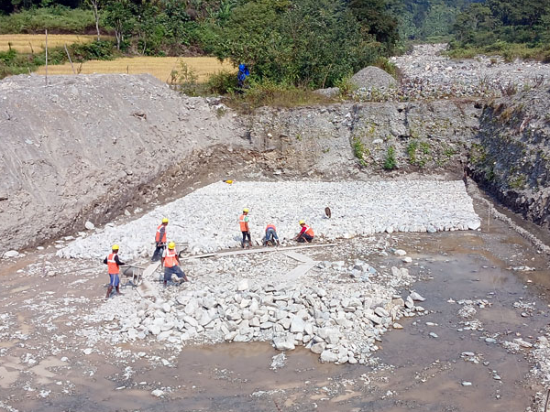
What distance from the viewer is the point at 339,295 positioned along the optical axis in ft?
39.7

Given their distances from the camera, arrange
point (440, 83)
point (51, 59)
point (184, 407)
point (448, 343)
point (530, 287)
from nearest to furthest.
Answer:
point (184, 407) < point (448, 343) < point (530, 287) < point (440, 83) < point (51, 59)

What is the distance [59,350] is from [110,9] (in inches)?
1357

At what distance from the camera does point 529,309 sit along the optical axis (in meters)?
12.2

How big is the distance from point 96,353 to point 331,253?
23.3 ft

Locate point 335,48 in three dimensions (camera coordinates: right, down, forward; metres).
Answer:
(3.11, -7.96, 28.53)

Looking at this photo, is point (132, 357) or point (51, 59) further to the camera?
point (51, 59)

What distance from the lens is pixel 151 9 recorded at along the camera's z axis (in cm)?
4143

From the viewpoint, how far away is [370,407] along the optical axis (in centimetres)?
896

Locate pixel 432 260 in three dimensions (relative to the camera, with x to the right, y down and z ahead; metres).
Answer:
(4.34, 1.50, 15.21)

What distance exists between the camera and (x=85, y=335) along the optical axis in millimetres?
11301

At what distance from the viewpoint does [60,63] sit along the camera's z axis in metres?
33.6

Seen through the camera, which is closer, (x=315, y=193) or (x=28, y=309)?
(x=28, y=309)

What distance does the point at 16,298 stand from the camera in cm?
1295

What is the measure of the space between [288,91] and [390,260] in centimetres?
1274

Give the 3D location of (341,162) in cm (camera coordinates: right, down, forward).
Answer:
(289, -187, 2422)

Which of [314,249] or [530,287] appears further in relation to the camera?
[314,249]

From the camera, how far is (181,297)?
12337 mm

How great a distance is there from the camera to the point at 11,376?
32.9 feet

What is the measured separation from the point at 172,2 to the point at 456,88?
2660 cm

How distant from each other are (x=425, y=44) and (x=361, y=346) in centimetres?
7129

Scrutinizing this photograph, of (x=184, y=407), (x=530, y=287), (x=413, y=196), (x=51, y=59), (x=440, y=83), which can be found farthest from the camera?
(x=51, y=59)

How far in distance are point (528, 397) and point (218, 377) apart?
5.31m
